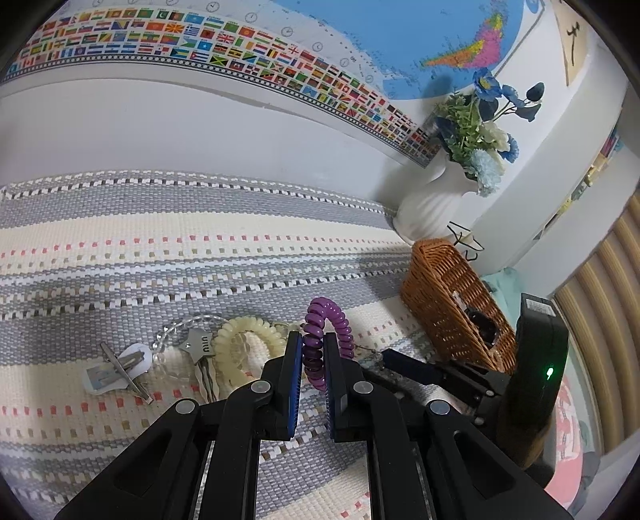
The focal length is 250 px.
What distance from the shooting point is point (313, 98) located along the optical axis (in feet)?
0.78

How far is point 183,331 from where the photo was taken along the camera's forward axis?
0.486 ft

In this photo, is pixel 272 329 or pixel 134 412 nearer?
pixel 134 412

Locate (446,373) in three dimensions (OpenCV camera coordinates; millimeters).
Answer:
(112, 85, 177)

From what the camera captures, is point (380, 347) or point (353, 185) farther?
point (353, 185)

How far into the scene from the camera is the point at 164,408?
110mm

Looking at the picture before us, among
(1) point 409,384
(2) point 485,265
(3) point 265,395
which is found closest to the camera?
(3) point 265,395

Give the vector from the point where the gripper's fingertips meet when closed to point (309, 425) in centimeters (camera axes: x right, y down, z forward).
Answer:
(-0.3, 7.1, 1.8)

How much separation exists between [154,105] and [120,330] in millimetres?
210

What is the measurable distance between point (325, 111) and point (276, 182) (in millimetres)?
113

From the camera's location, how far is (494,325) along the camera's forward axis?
271 millimetres

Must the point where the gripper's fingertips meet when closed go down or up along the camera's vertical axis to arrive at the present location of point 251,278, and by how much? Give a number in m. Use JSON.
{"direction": "up", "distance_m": 0.031}

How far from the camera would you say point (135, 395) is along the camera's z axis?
105 millimetres

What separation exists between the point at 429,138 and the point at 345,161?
180mm

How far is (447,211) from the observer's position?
37.7 cm

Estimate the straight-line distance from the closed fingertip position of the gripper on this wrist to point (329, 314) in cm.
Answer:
1.5

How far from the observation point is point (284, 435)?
2.63 inches

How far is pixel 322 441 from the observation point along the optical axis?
0.14 m

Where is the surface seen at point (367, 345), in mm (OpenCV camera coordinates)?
(51, 68, 225)

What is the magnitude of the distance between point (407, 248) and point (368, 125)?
222 millimetres

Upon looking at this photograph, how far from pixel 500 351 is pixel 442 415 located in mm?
390

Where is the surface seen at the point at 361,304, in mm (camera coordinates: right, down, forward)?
(51, 33, 261)

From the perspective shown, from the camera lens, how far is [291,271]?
238mm

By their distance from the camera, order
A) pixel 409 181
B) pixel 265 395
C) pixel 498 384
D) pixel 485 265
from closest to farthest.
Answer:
1. pixel 265 395
2. pixel 498 384
3. pixel 409 181
4. pixel 485 265

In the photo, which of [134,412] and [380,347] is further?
[380,347]

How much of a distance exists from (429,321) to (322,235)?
6.56 inches

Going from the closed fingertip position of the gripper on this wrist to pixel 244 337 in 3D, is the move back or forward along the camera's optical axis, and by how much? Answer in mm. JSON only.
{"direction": "forward", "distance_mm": 36}
